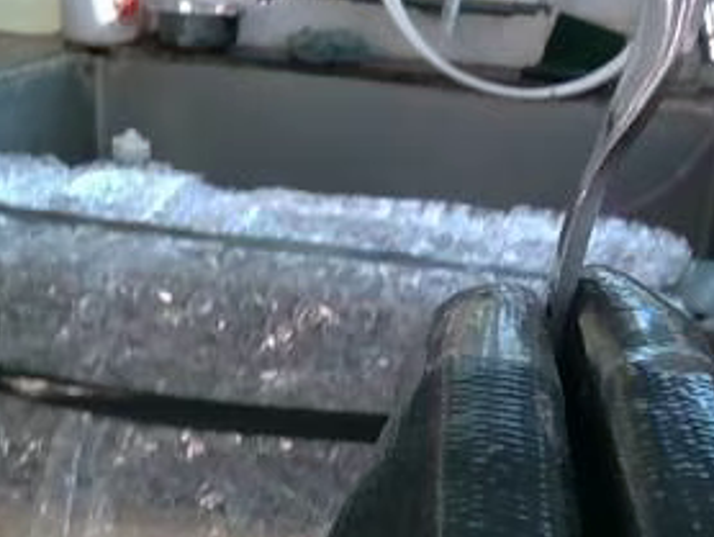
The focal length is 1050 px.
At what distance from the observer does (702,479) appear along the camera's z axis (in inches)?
2.45

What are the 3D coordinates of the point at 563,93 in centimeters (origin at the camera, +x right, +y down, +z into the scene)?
(15.8, -13.5, 78.7)

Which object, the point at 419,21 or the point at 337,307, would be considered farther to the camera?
the point at 419,21

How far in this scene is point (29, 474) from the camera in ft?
1.217

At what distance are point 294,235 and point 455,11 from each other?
463 millimetres

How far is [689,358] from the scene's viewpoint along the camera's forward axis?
0.245 feet

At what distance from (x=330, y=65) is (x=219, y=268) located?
49.7cm

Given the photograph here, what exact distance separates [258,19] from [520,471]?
0.831m

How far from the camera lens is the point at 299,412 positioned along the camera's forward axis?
1.175 feet

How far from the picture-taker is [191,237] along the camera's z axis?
0.374 metres

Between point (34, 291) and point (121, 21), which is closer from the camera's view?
point (34, 291)

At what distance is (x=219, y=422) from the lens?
1.184 ft

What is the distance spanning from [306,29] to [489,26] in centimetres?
14.9

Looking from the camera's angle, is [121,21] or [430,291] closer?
[430,291]

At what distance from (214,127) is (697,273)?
1.737 ft

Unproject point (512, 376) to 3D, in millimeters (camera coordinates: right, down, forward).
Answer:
(11, 8, 75)

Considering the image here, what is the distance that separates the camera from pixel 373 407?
35.5 centimetres

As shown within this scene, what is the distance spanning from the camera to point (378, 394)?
0.354m

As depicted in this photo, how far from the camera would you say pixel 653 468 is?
0.064 metres

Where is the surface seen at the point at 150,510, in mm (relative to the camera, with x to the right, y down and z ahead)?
(-70, 83, 368)
